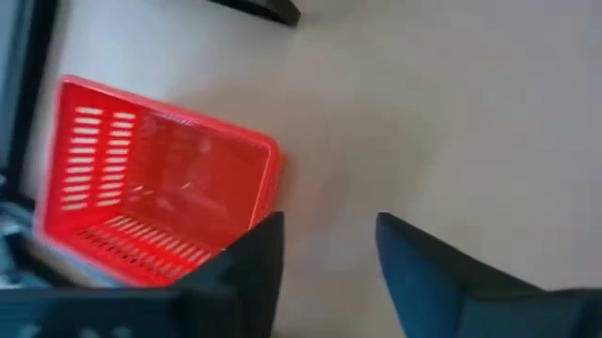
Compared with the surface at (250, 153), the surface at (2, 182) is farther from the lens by 60 mm.
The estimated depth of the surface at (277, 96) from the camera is 232 mm.
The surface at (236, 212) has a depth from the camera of 242 mm.
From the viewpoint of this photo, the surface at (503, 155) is 190 mm away.
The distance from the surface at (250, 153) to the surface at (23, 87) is 245 mm.
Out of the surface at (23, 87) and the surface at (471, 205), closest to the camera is the surface at (471, 205).
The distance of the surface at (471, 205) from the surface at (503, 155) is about 37 mm.
